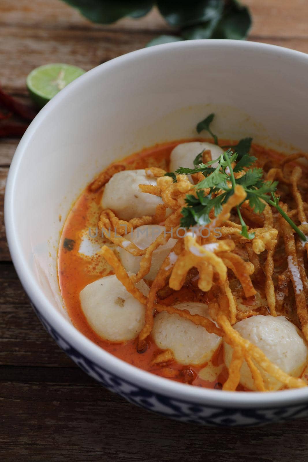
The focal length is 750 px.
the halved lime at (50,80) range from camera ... 53.1 cm.
